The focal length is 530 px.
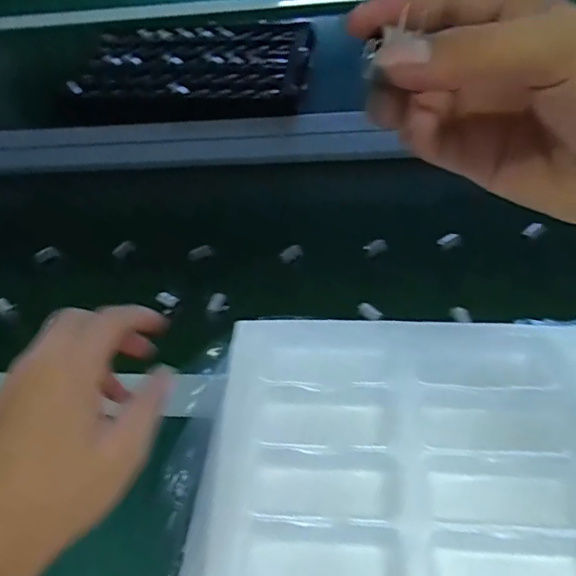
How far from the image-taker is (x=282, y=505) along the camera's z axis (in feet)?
1.06

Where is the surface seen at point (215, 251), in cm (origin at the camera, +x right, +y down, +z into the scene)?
(-7.9, -4.0, 57.6)

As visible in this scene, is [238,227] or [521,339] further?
[238,227]

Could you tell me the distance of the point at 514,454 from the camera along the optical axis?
331 millimetres

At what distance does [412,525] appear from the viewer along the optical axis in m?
0.31

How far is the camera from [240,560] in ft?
1.01

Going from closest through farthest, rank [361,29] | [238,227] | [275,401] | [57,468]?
[361,29] → [57,468] → [275,401] → [238,227]

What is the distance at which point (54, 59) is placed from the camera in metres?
0.96

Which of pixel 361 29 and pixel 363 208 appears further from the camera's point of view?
pixel 363 208

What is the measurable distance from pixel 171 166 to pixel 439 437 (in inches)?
18.29

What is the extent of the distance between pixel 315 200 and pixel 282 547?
1.302ft

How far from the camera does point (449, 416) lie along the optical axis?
34.5cm

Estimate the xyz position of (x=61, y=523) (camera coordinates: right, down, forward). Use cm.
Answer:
(-10.4, 10.8, 24.4)

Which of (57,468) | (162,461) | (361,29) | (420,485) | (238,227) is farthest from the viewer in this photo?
(238,227)

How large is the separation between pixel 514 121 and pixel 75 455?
0.815ft

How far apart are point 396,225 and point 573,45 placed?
40.6 centimetres

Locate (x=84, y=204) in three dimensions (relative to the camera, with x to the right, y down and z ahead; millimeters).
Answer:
(-241, -98, 627)

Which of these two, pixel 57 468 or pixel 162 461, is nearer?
pixel 57 468

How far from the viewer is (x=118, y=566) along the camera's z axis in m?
0.37

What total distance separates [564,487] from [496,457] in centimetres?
4.2

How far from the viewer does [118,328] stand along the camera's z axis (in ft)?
0.94

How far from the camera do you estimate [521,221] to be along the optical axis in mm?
549

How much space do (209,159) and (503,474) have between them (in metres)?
0.48
